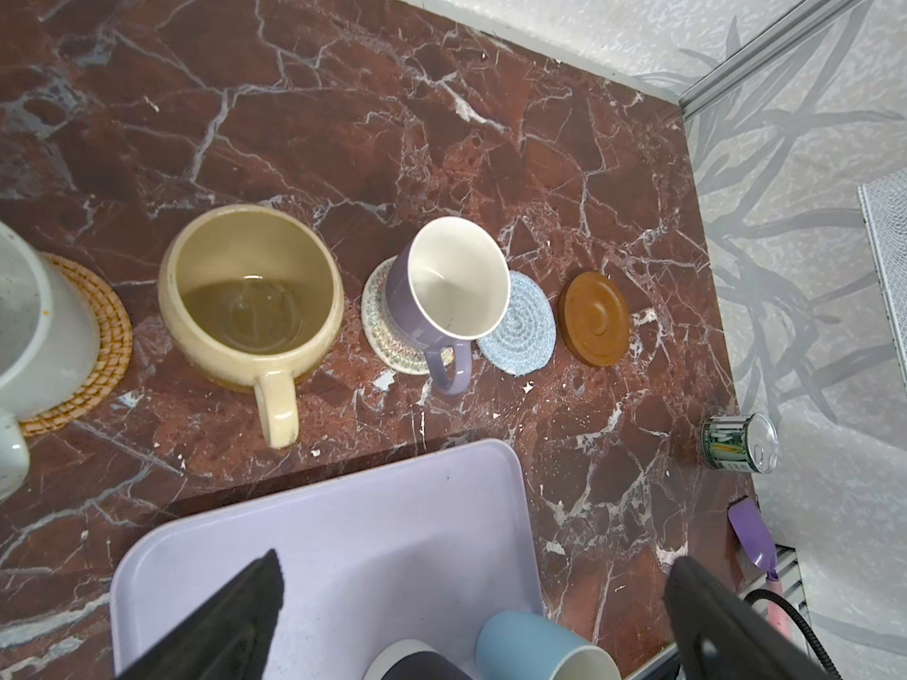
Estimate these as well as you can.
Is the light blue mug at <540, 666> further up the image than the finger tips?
No.
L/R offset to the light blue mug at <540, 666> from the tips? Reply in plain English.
Compared with the fingertips, the light blue mug at <540, 666> sits off to the side by 4.8 centimeters right.
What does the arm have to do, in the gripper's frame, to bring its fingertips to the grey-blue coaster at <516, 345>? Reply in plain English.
Using the gripper's own axes, the move from the fingertips to the grey-blue coaster at <516, 345> is 4.7 centimeters right, 9.5 centimeters down and 31.6 centimeters forward.
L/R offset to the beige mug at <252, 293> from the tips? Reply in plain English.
Compared with the fingertips, the beige mug at <252, 293> sits off to the side by 16.3 centimeters left.
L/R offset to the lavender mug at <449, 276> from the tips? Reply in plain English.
Compared with the fingertips, the lavender mug at <449, 276> sits off to the side by 2.1 centimeters left.
